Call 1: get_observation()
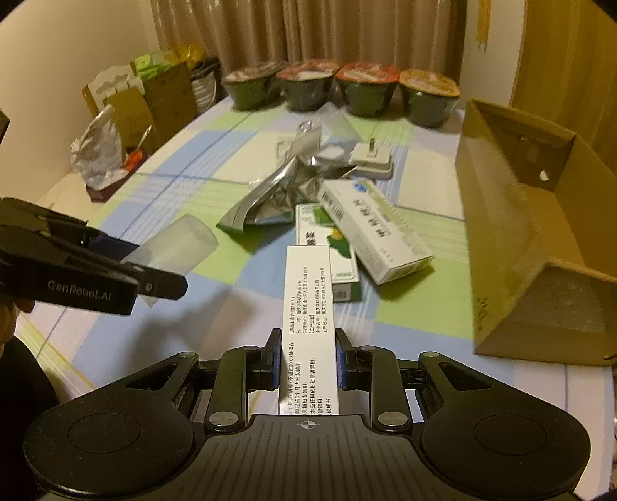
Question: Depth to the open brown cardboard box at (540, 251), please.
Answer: approx. 12.7 centimeters

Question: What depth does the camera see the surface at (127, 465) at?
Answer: approx. 3.4 centimeters

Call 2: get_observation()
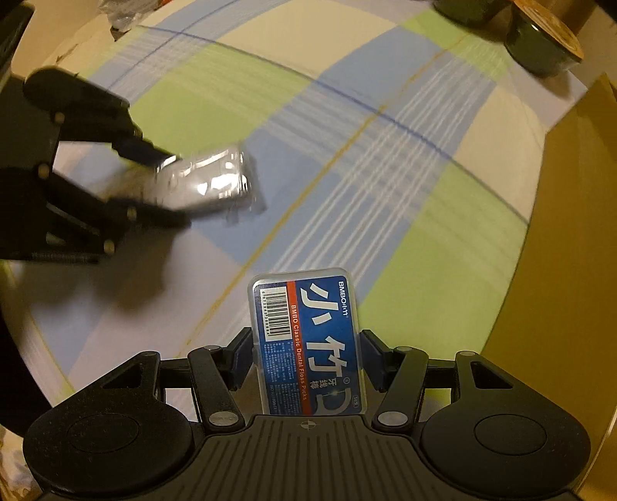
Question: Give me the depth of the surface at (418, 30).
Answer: approx. 24.9 centimeters

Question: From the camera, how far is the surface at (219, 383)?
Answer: approx. 7.0 centimeters

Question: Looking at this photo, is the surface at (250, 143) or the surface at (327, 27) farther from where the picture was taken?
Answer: the surface at (327, 27)

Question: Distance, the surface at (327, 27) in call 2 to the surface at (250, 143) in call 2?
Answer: approx. 19.4 centimeters

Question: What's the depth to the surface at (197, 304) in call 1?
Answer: approx. 26.8 centimeters

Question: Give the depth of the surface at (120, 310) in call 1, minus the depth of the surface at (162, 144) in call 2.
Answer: -5.8 centimeters

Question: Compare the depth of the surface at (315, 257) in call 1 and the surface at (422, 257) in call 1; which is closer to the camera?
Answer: the surface at (315, 257) in call 1

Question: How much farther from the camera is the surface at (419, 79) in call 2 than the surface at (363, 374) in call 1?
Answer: 13.7 centimeters

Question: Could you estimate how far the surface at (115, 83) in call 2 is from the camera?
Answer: approx. 21.8 centimeters

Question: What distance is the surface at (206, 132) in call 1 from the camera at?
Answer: approx. 49.9 centimeters

